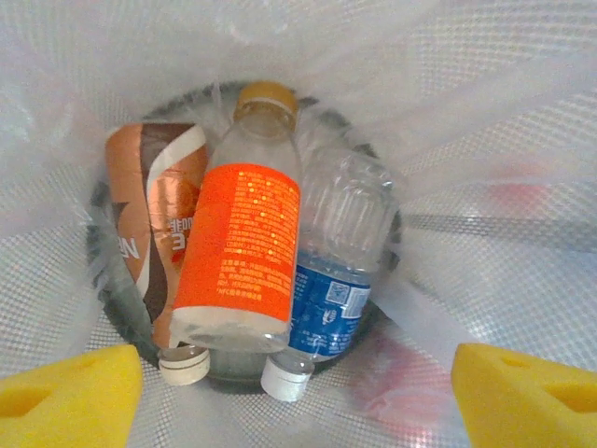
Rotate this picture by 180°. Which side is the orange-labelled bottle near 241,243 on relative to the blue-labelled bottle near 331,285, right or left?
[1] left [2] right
2
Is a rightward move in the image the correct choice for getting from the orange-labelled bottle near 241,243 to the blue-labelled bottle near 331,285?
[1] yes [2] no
1
